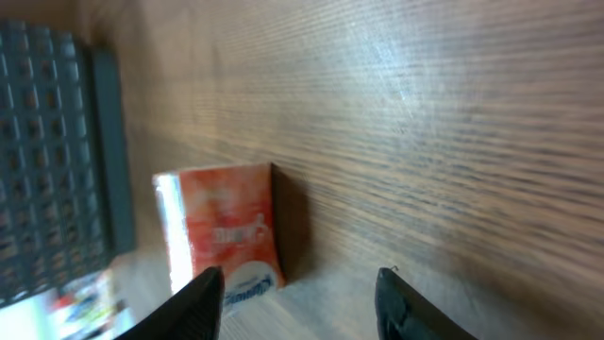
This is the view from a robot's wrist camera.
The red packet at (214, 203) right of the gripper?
no
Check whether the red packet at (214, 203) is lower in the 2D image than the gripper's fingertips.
no
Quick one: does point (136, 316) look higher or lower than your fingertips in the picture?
lower
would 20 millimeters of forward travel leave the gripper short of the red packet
yes
